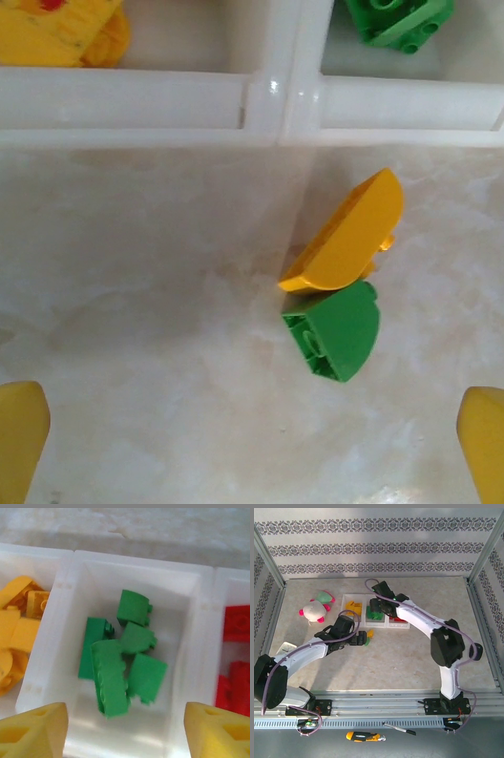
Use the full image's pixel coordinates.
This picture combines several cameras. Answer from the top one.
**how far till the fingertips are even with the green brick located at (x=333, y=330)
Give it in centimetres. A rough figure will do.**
Approximately 6 centimetres.

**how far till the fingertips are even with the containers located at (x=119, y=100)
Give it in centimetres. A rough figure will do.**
Approximately 8 centimetres.

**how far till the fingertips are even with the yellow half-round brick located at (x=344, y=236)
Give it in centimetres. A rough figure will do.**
Approximately 9 centimetres.

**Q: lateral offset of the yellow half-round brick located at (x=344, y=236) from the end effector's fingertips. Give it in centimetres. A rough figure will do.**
About 4 centimetres right, I think.

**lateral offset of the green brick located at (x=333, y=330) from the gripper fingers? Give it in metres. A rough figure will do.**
My estimate is 0.03 metres right.

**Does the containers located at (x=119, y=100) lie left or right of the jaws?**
The containers located at (x=119, y=100)? left.

